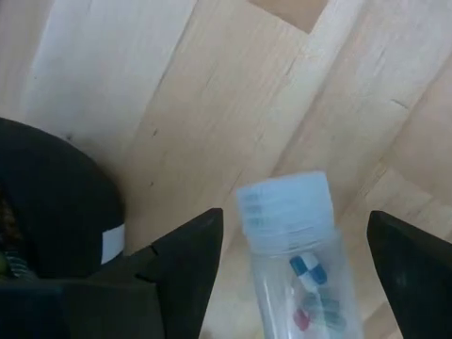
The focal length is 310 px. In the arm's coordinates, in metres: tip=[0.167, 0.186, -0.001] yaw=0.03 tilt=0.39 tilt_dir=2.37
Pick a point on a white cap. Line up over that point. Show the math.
White cap: at (286, 207)
Spot straight below the gripper: (299, 223)
Gap right in the image ≈ -0.005 m
Gap up in the image ≈ 0.006 m
Image right, in the arm's axes = (cos(yaw), sin(yaw)) = (cos(0.03), sin(0.03)) = (1.000, 0.030)
Image up, in the arm's axes = (-sin(yaw), cos(yaw)) = (-0.030, 1.000)
Move = gap right × image right + gap up × image up = -0.005 × (1.000, 0.030) + 0.006 × (-0.030, 1.000) = (-0.005, 0.006) m
New position = tip + move = (0.167, 0.186) + (-0.005, 0.006) = (0.162, 0.192) m
Length of the move = √((-0.005)² + 0.006²) = 0.008 m
Lined up before the move (within 0.02 m)? 0.008 < 0.02, so yes
